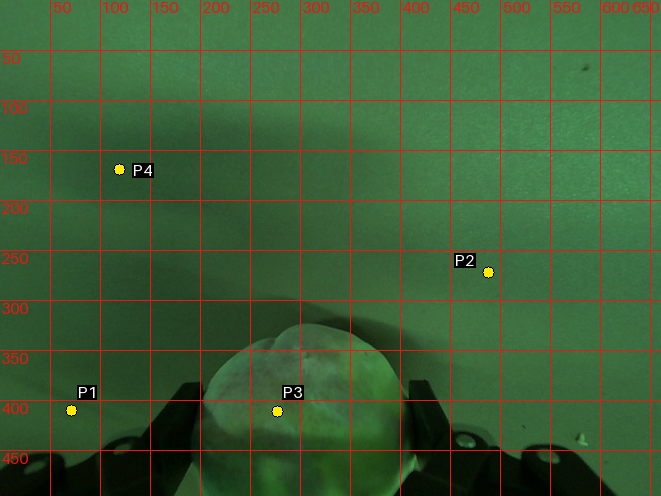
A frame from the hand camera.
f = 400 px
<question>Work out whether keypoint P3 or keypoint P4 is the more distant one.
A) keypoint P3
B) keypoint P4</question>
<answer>B)</answer>
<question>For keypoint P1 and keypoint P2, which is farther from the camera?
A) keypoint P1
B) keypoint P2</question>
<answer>A)</answer>
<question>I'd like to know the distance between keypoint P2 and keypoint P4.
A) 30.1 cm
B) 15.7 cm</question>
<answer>B)</answer>
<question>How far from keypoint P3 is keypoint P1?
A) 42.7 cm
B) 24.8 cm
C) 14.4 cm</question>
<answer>C)</answer>
